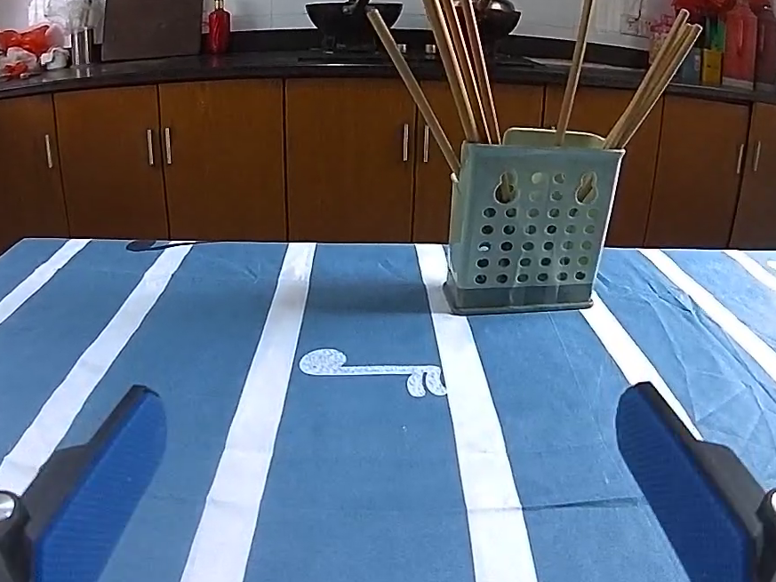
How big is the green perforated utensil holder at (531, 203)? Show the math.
Physical span: about 15.3 cm
Opposite edges: (526, 310), (541, 130)
Span in the image = sqrt((541 - 526)^2 + (310 - 130)^2) = 181 px
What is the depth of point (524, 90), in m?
1.506
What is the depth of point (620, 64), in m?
2.032
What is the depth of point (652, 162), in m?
1.603
